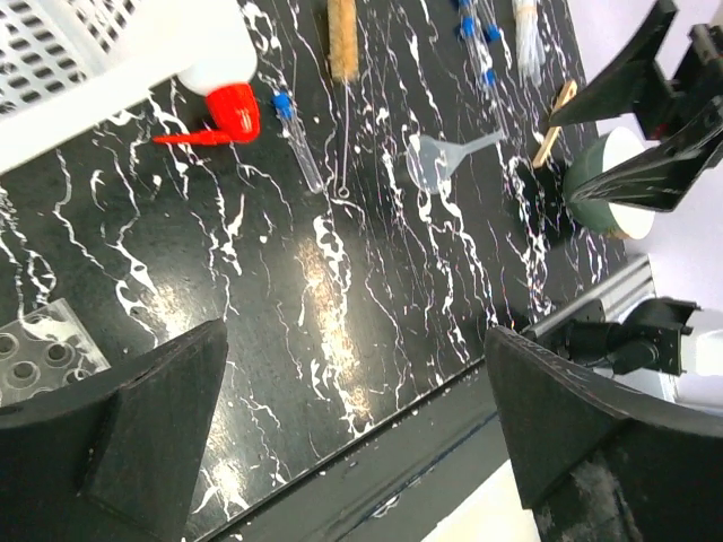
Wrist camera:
### Give the depth of the white perforated basket at 81,61 relative to the camera. (in centimeters) Return JSON.
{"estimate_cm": 29.0}

### How far is the tan bristle brush at 347,40 from my fingertips in centimeters? Return JSON.
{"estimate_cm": 34.9}

### left or right of the jaws: the white perforated basket at 81,61
Return JSON.
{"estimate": "left"}

